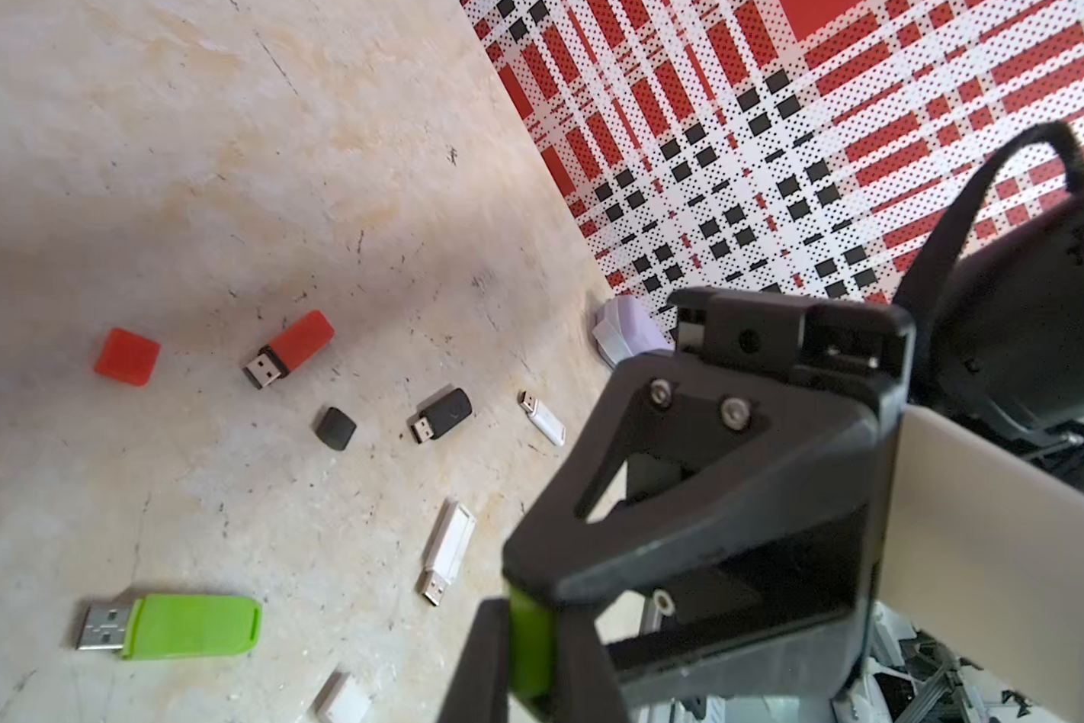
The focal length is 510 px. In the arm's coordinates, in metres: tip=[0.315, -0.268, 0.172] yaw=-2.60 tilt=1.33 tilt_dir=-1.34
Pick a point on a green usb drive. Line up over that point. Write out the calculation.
Green usb drive: pixel (167, 625)
Where the gripper would land: (157, 706)
Offset right in the image ≈ -0.010 m
Offset up in the image ≈ 0.021 m
Image right, in the arm's axes = (cos(yaw), sin(yaw)) = (cos(-2.60), sin(-2.60)) = (-0.857, -0.516)
Image up, in the arm's axes = (-sin(yaw), cos(yaw)) = (0.516, -0.857)
Move = offset right × image right + offset up × image up = -0.010 × (-0.857, -0.516) + 0.021 × (0.516, -0.857) = (0.019, -0.013) m
Target = tip + move = (0.315, -0.268) + (0.019, -0.013) = (0.334, -0.281) m
Distance to move = √(0.019² + (-0.013)²) = 0.023 m
Lined up before moving (within 0.02 m)? 0.023 ≥ 0.02, so no
